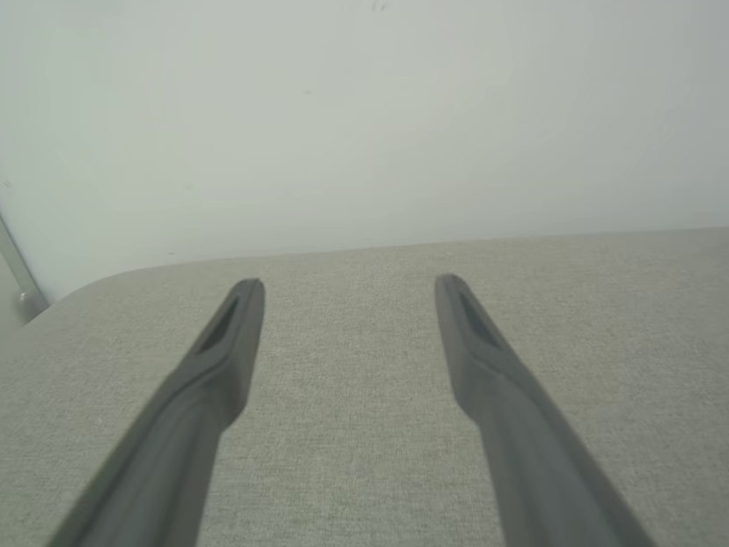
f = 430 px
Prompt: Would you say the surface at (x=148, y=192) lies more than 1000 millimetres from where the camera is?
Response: No

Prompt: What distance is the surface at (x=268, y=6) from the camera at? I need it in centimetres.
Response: The surface at (x=268, y=6) sits about 54.2 centimetres away.

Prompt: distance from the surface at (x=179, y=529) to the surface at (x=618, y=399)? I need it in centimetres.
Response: Best guess: 26.1 centimetres.

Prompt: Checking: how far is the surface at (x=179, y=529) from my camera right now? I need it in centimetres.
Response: Looks like 6.6 centimetres.

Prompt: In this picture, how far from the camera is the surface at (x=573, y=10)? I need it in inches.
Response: Approximately 20.1 inches.

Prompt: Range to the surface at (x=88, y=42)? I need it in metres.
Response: Close to 0.585 metres.

